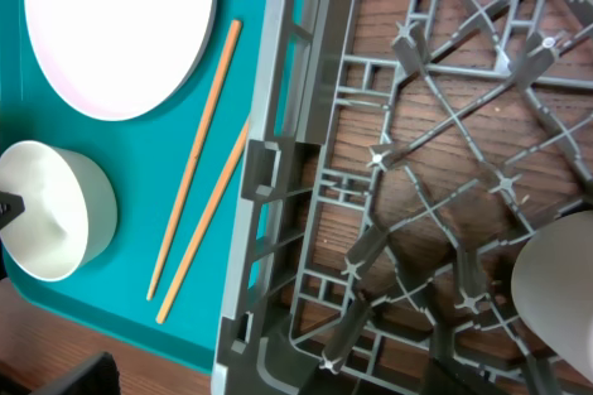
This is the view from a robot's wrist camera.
(1) How far is the white cup seen at (59, 234) in front of your fingers, counting only the direction they point? A rough figure will do. Say it as you would aloud.
Solution: Twenty-eight centimetres.
(2) Is the gripper more to the left than the white cup seen at (59, 234) is? (Y/N)
Solution: N.
